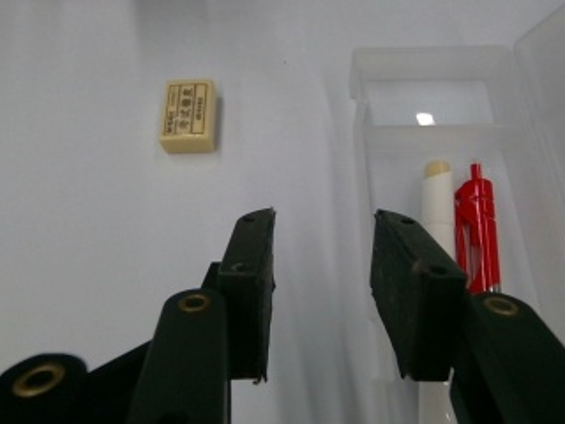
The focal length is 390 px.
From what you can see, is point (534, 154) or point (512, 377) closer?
point (512, 377)

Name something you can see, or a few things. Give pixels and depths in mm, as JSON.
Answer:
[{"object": "red pen", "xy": [477, 219], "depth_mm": 150}, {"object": "white pen", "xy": [438, 204], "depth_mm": 153}]

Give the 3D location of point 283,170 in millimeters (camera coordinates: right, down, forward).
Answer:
(0, -19, 174)

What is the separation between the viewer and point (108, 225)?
0.551 ft

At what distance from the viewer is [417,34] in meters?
0.202

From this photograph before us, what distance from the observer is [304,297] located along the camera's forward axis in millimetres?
153

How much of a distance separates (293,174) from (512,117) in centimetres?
10.8

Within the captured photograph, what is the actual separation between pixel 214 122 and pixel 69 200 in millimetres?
74

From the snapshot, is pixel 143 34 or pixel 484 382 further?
pixel 143 34

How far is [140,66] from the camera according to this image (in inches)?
7.86

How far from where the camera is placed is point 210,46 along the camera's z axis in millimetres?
203

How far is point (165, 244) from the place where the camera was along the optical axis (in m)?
0.164

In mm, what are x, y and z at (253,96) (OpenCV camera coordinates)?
(-14, -57, 190)

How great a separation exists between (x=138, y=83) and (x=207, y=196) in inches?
2.96

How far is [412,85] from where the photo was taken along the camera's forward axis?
190 millimetres

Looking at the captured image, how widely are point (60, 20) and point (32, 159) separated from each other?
0.292 ft

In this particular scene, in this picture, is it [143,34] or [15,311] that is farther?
[143,34]

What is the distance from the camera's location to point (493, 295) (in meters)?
0.070
